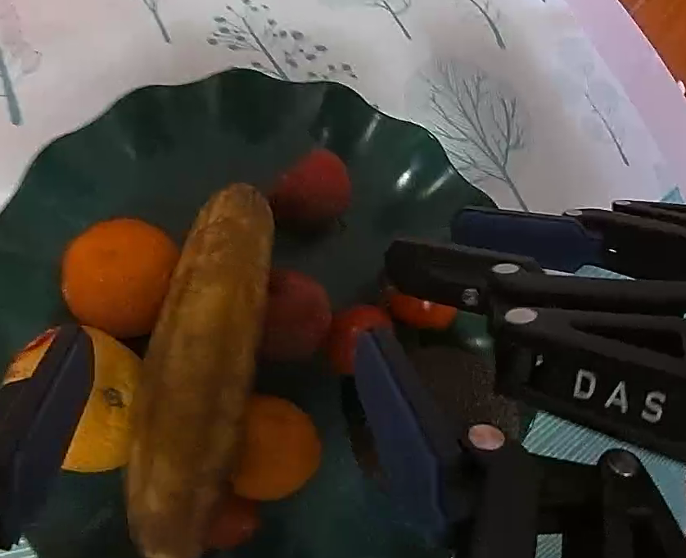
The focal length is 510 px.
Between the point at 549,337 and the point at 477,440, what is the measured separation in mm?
24

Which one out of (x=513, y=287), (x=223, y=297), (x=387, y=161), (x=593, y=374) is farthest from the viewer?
(x=387, y=161)

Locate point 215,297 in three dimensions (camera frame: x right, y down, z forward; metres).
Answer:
(-0.038, 0.006, 0.146)

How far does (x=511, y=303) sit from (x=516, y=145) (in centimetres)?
19.6

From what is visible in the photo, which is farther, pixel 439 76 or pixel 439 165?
pixel 439 76

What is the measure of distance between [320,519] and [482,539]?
145 mm

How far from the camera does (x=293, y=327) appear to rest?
179 millimetres

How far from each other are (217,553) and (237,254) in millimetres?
119

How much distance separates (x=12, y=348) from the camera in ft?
0.53

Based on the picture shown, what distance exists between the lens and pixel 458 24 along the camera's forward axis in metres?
0.30

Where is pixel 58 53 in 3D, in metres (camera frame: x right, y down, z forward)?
(-0.145, -0.117, 0.212)

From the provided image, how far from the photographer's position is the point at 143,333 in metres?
0.17

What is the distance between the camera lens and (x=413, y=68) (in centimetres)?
27.5

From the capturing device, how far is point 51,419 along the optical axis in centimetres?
8.5

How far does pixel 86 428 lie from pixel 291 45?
21.8cm

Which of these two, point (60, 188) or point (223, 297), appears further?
point (60, 188)

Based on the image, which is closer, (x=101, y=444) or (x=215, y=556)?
(x=101, y=444)

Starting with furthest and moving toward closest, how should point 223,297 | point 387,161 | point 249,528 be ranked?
point 387,161
point 249,528
point 223,297

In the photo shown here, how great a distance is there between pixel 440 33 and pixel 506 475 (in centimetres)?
28.6

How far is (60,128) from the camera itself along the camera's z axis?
0.20 m

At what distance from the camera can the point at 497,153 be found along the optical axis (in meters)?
0.28

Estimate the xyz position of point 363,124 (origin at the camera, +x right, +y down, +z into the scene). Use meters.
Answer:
(0.011, -0.071, 0.228)

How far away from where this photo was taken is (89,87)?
213mm
